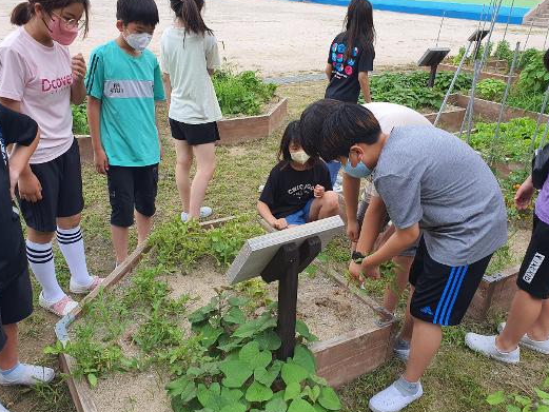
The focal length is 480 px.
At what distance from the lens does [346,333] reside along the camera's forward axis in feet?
8.44

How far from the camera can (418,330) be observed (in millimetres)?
2328

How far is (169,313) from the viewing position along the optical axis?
2762mm

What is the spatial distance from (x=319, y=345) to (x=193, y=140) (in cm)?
201

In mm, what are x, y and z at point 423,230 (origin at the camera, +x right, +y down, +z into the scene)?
(721, 118, 2354)

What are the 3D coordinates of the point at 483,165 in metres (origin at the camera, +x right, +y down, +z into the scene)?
(0.95, -0.18, 2.20)

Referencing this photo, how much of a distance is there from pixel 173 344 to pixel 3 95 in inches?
60.5

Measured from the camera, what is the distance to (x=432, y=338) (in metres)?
2.31

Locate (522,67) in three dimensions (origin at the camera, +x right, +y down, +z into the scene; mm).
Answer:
(4248, -2369, 8345)

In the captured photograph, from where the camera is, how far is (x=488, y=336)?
2.97m

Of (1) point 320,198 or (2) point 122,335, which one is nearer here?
(2) point 122,335

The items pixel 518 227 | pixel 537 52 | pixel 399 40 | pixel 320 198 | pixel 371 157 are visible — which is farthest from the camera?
pixel 399 40

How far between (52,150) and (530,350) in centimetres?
308

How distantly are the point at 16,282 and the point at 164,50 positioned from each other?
2.16 m

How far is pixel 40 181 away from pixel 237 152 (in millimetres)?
3403

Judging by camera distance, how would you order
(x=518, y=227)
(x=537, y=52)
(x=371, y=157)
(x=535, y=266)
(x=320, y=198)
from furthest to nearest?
(x=537, y=52) → (x=518, y=227) → (x=320, y=198) → (x=535, y=266) → (x=371, y=157)

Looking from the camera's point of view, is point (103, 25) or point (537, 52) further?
point (103, 25)

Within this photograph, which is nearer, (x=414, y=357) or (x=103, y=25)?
(x=414, y=357)

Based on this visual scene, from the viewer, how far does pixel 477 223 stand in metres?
2.13

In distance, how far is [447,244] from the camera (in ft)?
7.12

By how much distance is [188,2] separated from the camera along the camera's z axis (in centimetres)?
334

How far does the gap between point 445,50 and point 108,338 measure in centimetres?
712

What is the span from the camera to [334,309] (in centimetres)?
286
